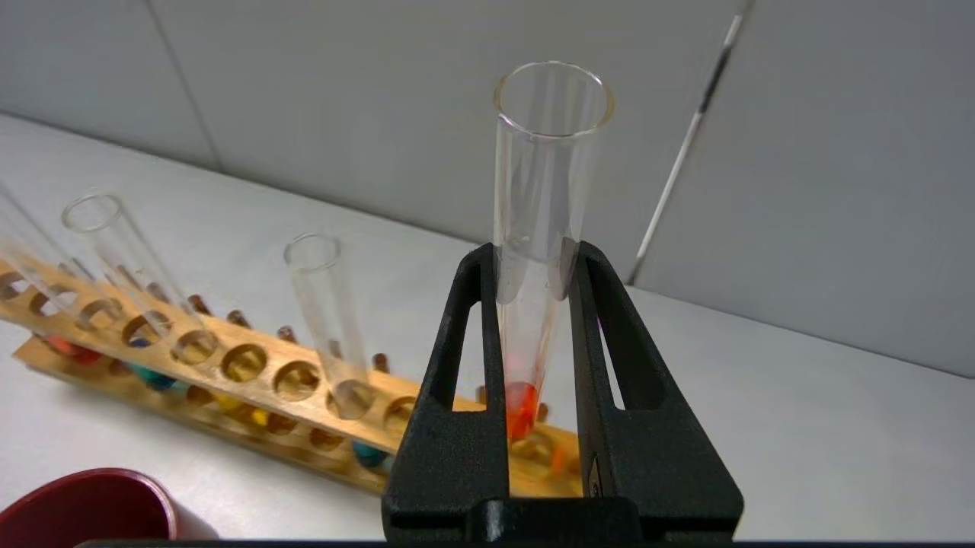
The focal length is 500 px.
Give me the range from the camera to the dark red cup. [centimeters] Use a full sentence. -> The range from the camera to the dark red cup is 21.6 centimetres.
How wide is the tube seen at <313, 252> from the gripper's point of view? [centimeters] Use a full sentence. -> Edge to edge, the tube seen at <313, 252> spans 1.6 centimetres.
